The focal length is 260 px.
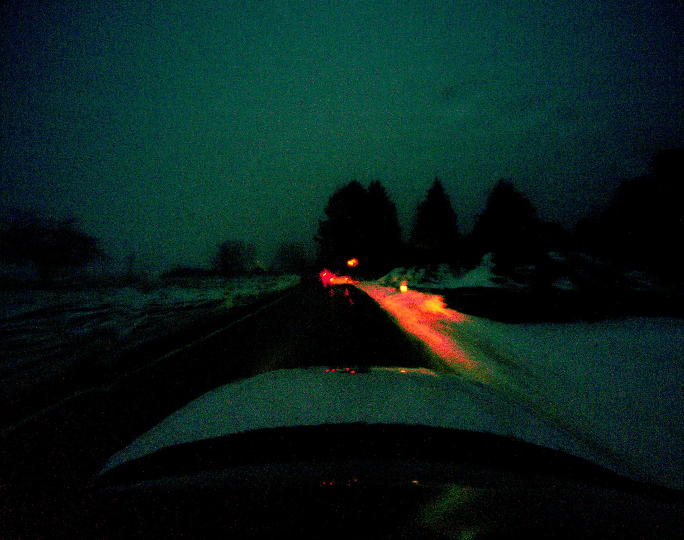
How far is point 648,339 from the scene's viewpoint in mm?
6157

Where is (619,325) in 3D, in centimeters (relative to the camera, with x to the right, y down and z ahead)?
(794, 165, 745)

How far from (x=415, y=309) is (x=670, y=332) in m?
6.57

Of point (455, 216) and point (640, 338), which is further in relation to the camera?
point (455, 216)

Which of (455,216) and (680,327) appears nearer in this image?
(680,327)

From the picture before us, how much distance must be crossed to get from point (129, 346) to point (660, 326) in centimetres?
1354

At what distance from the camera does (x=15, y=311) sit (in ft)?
32.4

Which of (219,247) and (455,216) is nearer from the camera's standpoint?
(219,247)

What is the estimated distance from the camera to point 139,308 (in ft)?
35.8

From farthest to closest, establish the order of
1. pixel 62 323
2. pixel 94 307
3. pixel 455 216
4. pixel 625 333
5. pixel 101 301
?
1. pixel 455 216
2. pixel 101 301
3. pixel 94 307
4. pixel 62 323
5. pixel 625 333

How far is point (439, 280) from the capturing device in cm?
2061

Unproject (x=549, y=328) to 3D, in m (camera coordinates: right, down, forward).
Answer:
(5.54, 1.64, 7.01)

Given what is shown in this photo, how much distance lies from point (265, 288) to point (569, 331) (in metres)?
18.2

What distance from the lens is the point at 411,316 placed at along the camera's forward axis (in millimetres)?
6940

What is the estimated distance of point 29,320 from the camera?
8.57 m

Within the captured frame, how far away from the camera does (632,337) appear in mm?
6371

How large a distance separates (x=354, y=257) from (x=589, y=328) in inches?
1007

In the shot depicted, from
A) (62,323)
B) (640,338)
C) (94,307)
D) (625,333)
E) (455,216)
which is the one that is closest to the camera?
(640,338)

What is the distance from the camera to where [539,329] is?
6961mm

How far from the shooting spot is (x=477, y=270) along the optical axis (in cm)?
1291

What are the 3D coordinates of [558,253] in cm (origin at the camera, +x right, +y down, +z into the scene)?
(1073, -77, 1299)

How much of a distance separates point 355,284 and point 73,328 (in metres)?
17.8

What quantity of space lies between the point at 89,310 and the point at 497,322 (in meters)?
14.6
